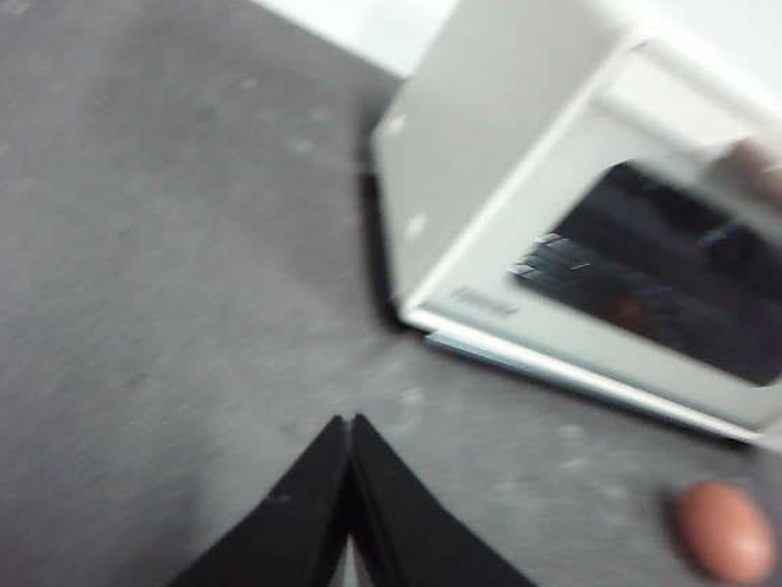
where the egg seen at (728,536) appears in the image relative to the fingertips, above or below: below
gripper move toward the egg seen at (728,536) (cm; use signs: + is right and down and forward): (21.8, 19.5, 18.4)
